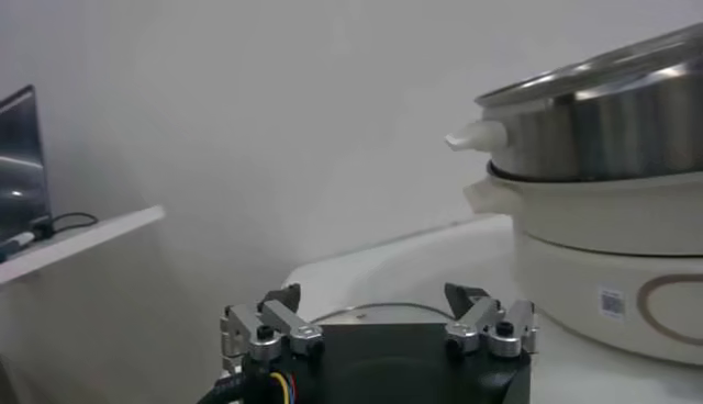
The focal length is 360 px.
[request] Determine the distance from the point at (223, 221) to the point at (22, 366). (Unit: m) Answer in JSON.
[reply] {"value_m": 0.692}
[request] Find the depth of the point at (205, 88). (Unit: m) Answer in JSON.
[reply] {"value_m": 0.665}
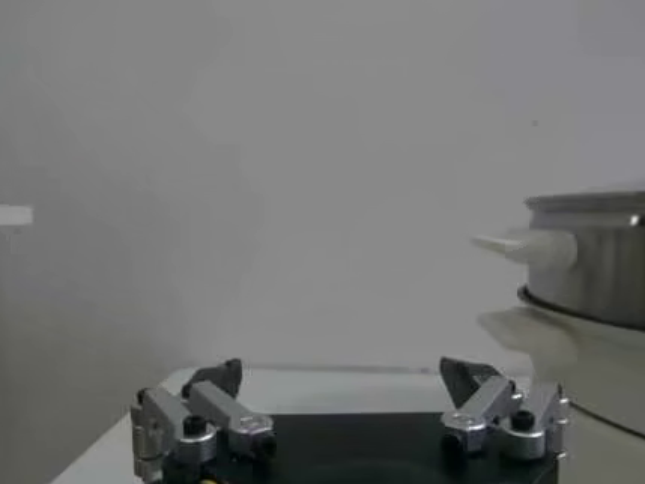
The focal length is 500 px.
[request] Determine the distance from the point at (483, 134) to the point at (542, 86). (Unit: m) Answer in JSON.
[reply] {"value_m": 0.091}
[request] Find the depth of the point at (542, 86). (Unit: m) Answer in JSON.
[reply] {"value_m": 0.624}
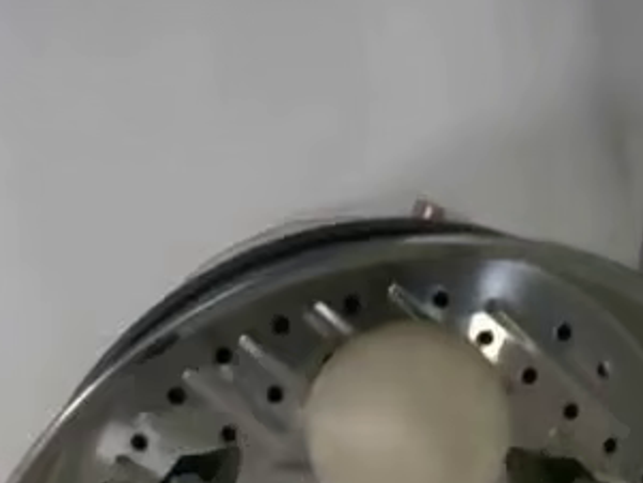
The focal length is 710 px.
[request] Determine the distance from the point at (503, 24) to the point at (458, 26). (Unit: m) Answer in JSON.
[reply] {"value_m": 0.028}
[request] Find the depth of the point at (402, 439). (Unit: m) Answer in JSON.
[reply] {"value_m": 0.228}
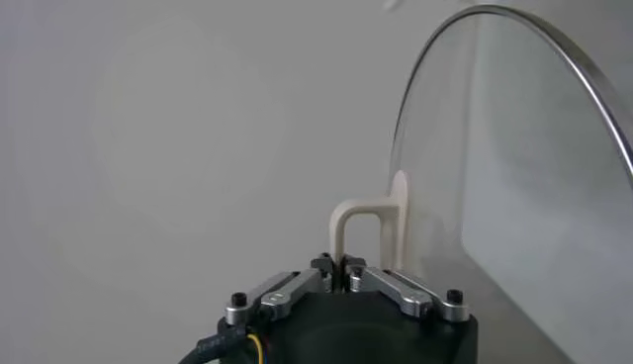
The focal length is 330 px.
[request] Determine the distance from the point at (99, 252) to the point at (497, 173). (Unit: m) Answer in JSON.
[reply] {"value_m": 0.682}
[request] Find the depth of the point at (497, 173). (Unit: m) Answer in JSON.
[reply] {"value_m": 0.461}
